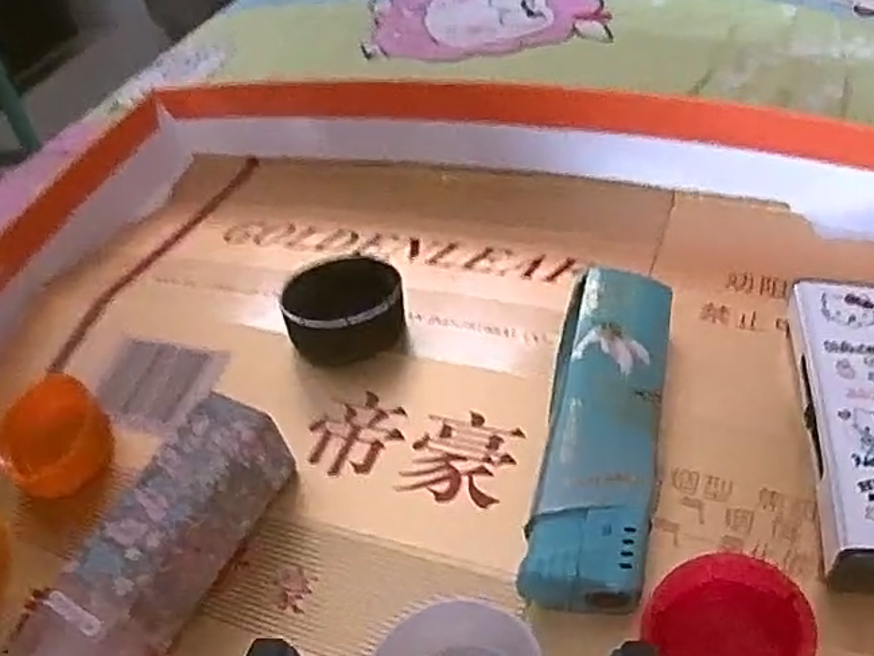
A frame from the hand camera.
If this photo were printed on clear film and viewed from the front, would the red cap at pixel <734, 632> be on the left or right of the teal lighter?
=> right
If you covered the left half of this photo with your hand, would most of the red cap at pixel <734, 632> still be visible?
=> yes
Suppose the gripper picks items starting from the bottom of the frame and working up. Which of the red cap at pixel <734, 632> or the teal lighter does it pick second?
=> the teal lighter
